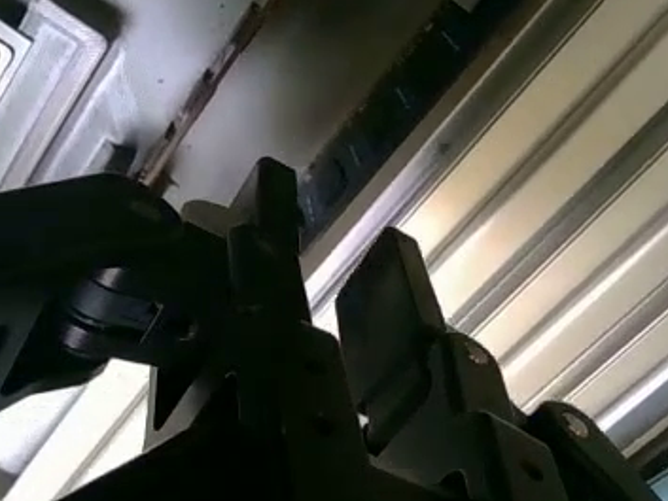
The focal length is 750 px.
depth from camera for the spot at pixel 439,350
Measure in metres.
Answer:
Approx. 0.117 meters.
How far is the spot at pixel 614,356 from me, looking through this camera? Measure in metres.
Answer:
Approx. 0.225 meters.
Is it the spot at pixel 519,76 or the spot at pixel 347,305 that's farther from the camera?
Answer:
The spot at pixel 519,76.
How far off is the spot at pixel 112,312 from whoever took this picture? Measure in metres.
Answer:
Approx. 0.098 meters.
